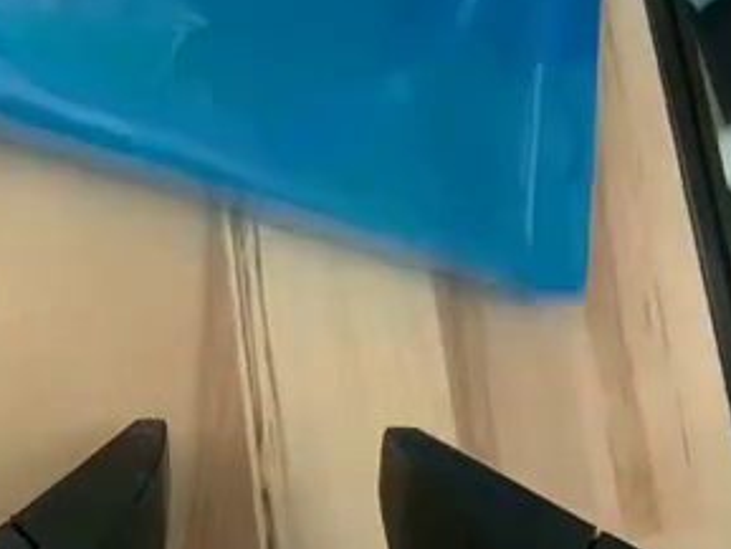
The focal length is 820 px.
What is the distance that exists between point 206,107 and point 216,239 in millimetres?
19

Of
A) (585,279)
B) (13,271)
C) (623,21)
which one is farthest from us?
(623,21)

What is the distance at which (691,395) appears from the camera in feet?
0.649

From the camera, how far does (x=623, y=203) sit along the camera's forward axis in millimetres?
200

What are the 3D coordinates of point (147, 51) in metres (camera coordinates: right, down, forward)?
(-0.031, -0.032, 0.114)

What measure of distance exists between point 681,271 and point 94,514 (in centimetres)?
16.9

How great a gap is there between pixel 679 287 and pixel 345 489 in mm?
112

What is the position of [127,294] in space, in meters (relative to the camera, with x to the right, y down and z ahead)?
(-0.033, 0.003, 0.110)

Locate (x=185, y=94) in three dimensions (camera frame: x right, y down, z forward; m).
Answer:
(-0.026, -0.026, 0.117)

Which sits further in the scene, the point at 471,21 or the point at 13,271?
the point at 471,21

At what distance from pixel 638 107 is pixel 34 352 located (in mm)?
164

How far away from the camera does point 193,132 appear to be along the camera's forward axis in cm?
11.6

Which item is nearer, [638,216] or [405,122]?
[405,122]

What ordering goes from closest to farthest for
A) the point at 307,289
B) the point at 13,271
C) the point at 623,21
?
the point at 13,271 → the point at 307,289 → the point at 623,21

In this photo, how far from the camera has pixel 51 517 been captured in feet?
0.233

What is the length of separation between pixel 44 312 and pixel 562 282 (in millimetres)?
102

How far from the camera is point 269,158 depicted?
0.123 meters

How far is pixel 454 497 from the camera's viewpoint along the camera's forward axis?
0.280 feet

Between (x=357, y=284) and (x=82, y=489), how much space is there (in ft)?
0.234

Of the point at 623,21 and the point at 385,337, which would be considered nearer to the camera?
the point at 385,337

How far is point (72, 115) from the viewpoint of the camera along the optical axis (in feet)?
0.342

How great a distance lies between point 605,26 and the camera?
21.4cm

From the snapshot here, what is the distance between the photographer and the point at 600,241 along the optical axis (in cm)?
19.1
